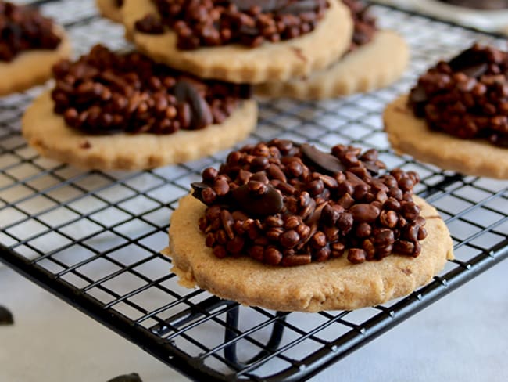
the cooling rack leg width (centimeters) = 1.5
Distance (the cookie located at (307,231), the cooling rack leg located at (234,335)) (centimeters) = 4.1
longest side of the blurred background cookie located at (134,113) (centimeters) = 7.3
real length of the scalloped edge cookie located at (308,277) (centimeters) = 6.4
